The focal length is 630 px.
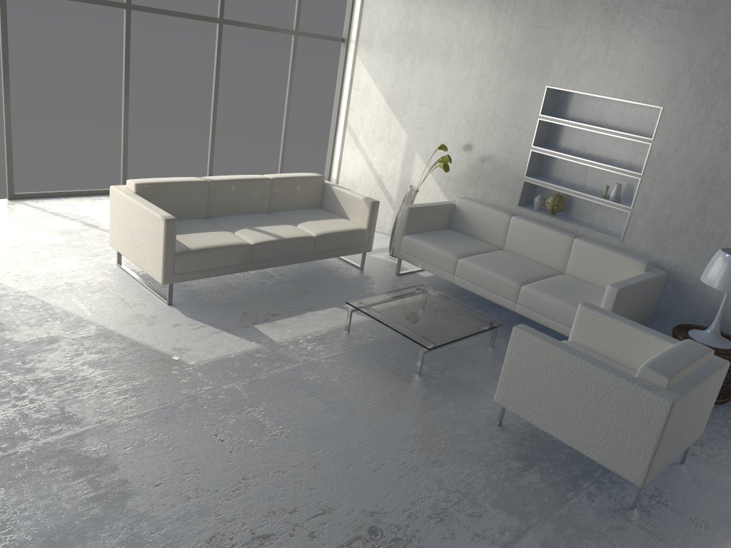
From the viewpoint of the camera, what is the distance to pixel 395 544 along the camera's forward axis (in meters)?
2.45

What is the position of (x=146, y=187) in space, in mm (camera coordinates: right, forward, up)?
(-1500, 4339, 594)

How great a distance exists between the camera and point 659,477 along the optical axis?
3.14 m

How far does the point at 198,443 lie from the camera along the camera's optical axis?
9.31ft

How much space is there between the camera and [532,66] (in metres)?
5.05

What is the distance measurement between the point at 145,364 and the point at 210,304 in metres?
0.89

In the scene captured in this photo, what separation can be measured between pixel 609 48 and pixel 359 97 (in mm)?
2621

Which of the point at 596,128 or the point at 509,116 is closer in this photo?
the point at 596,128

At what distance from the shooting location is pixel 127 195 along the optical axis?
13.8 ft

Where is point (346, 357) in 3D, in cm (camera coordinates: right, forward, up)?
(-11, 381, -50)

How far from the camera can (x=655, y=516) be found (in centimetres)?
285

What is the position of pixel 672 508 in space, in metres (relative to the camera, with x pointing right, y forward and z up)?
(1.42, 2.92, -1.08)

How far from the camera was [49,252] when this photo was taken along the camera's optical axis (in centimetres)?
463

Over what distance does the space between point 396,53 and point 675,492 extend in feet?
14.8

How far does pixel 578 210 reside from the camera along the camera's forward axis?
16.9 ft

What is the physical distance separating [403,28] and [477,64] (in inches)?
37.4

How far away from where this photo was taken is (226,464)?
2730 millimetres

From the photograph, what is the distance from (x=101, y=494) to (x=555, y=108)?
4.36 metres

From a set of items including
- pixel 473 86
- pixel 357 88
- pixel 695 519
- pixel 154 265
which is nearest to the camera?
pixel 695 519

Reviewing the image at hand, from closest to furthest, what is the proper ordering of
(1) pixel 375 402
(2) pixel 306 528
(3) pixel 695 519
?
(2) pixel 306 528 < (3) pixel 695 519 < (1) pixel 375 402

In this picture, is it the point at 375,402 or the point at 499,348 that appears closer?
the point at 375,402

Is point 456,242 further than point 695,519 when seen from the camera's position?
Yes

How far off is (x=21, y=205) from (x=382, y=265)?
10.5ft
